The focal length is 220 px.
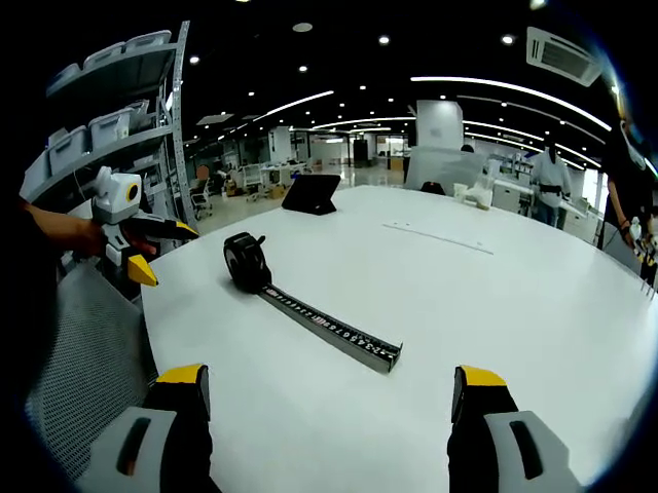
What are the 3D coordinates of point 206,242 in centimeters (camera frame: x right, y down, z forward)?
(-34.6, -5.1, 53.5)

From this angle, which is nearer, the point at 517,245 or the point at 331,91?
the point at 517,245

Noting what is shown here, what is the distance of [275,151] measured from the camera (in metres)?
4.80

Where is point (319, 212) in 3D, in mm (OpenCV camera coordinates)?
(-37, -158, 684)

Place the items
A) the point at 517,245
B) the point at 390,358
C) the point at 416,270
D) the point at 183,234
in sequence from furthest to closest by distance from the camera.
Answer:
the point at 517,245, the point at 416,270, the point at 183,234, the point at 390,358

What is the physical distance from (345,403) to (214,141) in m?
6.00

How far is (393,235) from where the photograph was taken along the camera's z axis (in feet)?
1.64

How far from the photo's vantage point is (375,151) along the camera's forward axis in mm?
4768

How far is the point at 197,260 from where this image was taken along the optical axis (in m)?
0.44

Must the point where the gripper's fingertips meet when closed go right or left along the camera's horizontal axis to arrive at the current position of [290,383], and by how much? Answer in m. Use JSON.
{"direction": "left", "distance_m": 0.043}

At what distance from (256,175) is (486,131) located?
628.0cm

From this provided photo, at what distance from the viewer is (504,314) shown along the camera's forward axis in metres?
0.24

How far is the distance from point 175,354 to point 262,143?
5.81m

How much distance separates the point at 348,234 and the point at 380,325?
29.4 cm

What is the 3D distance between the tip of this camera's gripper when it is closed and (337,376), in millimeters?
85

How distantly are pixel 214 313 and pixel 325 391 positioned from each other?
199 mm

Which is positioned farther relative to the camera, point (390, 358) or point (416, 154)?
point (416, 154)

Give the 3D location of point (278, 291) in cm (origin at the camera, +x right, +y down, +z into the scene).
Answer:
(-7.8, 4.4, 31.3)

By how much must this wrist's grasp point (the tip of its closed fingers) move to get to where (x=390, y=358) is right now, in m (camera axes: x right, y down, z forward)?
(0.053, 0.033, 0.066)

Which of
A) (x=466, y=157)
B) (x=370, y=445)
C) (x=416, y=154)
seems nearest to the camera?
(x=370, y=445)

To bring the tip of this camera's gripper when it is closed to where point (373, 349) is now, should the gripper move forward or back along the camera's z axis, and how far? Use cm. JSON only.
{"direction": "forward", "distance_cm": 8.0}

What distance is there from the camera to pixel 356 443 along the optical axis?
0.13m

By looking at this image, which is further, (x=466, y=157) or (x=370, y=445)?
(x=466, y=157)

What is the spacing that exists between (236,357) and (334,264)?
234 millimetres

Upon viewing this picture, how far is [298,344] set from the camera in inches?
9.14

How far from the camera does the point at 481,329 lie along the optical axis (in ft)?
0.74

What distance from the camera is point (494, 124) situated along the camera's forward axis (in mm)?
3832
